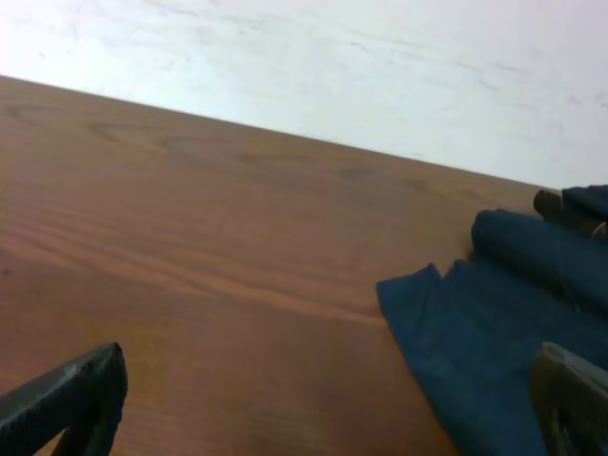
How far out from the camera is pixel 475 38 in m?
0.51

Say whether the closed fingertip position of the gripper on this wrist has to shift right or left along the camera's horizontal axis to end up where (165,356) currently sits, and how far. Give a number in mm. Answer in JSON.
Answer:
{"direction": "left", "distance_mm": 99}

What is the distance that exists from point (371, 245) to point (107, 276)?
0.799ft

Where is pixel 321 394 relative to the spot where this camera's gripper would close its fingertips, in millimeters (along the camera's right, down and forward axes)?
(7, 77, 180)

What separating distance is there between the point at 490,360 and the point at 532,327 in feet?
0.19

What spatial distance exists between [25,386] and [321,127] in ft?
1.84

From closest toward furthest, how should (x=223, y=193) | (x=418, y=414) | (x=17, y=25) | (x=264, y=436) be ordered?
(x=264, y=436) < (x=418, y=414) < (x=223, y=193) < (x=17, y=25)

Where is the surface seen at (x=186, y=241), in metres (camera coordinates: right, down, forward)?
(-0.107, 0.012, 0.384)

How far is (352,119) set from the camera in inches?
23.19

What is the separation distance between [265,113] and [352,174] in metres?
0.17

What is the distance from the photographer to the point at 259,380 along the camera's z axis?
27.7 centimetres

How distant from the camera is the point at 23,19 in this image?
59.0 cm

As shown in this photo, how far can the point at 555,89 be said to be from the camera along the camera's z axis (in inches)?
20.66

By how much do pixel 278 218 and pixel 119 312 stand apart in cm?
18.2

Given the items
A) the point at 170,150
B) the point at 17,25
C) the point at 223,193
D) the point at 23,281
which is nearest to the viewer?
the point at 23,281

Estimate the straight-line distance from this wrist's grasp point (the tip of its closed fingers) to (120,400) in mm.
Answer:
48

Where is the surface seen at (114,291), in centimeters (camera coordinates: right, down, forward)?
(-14.6, 4.9, 32.4)

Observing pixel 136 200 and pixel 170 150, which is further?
pixel 170 150

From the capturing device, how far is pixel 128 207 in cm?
41.5

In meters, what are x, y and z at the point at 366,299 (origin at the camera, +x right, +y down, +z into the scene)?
(0.055, 0.062, 0.355)

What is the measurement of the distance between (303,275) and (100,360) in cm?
28.5

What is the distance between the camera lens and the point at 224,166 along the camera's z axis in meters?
0.51

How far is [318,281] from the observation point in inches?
14.37

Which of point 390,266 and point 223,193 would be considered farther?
point 223,193

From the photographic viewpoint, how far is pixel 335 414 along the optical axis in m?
0.26

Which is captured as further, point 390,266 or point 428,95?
point 428,95

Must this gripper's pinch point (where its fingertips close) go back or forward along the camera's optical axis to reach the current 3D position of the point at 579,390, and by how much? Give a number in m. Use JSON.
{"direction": "back", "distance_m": 0.020}
